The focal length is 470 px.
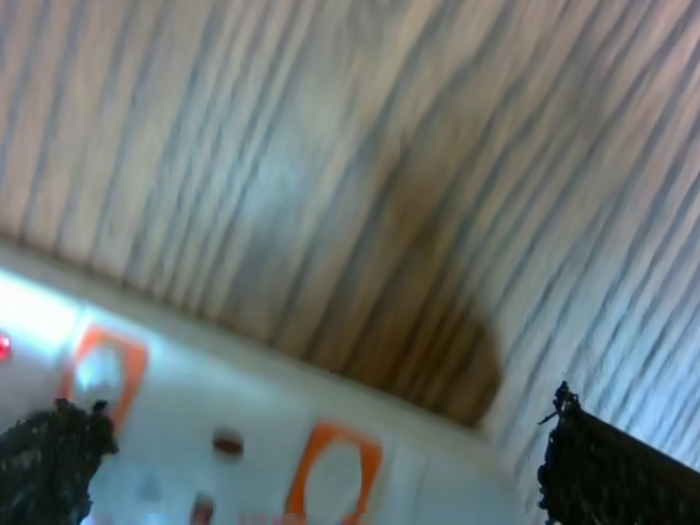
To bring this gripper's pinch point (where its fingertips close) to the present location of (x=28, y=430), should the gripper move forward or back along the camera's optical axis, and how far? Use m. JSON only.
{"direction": "back", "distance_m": 0.020}

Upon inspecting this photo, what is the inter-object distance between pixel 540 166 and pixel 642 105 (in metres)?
0.025

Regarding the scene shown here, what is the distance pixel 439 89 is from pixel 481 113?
0.036 ft

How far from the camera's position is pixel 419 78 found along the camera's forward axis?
0.109 m

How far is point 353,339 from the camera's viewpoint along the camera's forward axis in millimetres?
119

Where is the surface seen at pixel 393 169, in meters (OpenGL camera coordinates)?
(0.010, 0.022, -0.112)

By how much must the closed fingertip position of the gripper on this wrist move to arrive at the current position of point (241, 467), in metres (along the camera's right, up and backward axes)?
(-0.018, -0.009, -0.004)

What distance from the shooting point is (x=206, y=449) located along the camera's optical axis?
9.9cm

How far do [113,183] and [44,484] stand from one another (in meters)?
0.071

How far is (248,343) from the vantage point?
11.8 cm

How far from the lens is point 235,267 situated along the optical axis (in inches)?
4.64

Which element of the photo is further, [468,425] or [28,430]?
[468,425]

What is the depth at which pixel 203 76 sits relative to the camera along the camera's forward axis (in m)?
0.111

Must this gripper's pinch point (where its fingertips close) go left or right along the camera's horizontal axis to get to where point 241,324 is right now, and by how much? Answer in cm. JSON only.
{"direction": "left", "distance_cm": 2.3}

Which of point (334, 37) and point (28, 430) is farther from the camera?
point (334, 37)

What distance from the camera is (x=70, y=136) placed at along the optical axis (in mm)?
116

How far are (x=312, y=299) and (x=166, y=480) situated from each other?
0.052 meters

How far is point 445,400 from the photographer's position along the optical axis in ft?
0.393

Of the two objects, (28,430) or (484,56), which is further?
(484,56)

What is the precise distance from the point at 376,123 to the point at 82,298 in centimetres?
8.0

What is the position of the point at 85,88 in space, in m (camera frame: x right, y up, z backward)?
(-0.066, 0.043, -0.114)

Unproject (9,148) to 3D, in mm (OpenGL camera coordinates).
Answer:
(-88, 30, -117)

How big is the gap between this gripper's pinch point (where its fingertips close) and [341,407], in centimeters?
1.0

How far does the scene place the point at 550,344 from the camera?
0.117 m

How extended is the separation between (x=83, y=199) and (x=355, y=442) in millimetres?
90
